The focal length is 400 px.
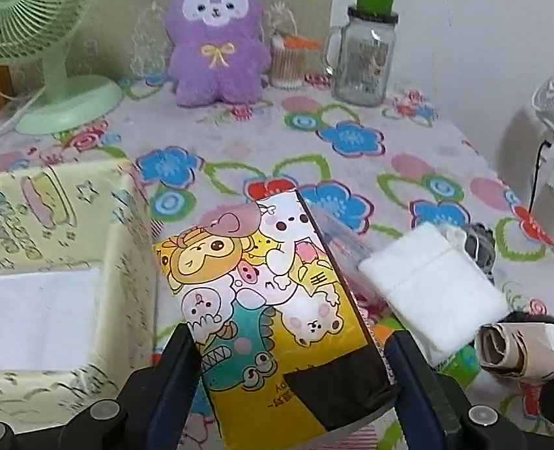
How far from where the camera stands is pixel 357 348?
0.102 m

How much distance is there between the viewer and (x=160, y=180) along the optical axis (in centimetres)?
38.5

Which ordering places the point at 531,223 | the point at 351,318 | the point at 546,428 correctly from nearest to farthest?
the point at 351,318 < the point at 546,428 < the point at 531,223

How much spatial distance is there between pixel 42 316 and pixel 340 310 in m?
0.234

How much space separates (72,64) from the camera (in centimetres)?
57.7

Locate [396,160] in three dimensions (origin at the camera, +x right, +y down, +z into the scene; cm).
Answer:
(13.7, -7.4, 44.2)

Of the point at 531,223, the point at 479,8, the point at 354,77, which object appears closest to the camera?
the point at 531,223

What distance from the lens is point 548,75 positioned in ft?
2.262

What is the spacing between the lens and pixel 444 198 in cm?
39.4

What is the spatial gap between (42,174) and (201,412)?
0.178 meters

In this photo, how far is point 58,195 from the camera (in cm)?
23.5

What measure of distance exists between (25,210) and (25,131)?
0.307 meters

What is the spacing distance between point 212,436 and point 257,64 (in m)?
0.461

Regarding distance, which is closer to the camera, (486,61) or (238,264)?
(238,264)

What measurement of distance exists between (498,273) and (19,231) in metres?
0.387

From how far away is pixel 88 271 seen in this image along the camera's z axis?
10.85 inches

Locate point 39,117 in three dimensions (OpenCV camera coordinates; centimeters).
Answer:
(-32.1, -14.5, 45.9)

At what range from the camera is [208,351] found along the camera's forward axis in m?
0.099

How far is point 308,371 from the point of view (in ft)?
0.317

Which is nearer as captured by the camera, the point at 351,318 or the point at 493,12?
the point at 351,318

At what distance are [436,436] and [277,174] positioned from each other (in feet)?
1.149

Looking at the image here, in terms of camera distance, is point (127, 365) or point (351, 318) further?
point (127, 365)

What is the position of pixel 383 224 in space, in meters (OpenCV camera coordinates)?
(0.096, -0.001, 0.354)
